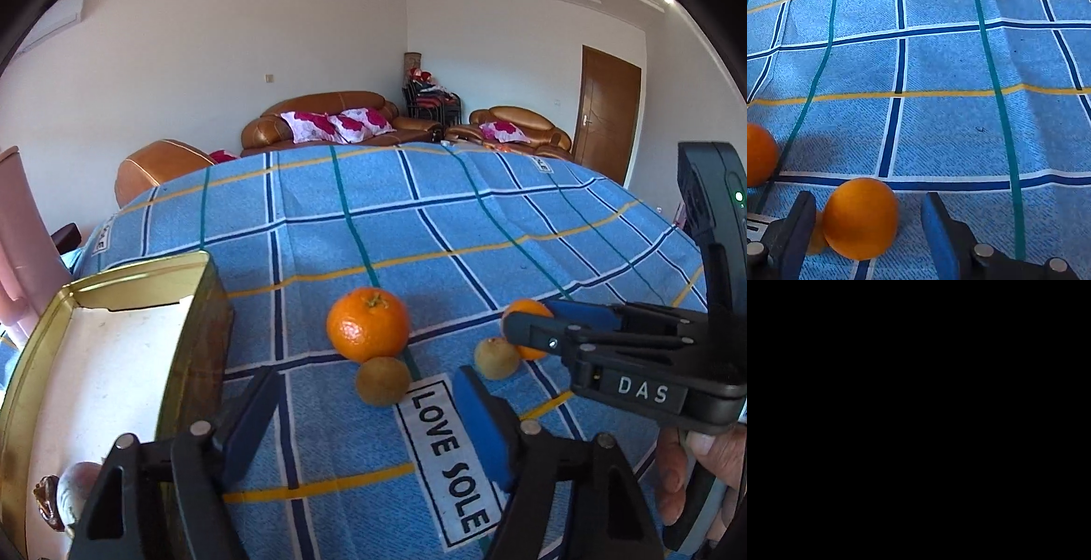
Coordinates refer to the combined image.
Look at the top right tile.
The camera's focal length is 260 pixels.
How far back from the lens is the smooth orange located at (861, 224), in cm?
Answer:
10.2 centimetres
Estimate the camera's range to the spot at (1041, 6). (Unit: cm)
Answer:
22.4 centimetres
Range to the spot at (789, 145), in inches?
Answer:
7.0 inches
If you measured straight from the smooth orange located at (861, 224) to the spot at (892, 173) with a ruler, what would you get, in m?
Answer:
0.057 metres
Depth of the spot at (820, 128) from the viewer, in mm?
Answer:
186 millimetres
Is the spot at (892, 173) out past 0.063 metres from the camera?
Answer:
yep
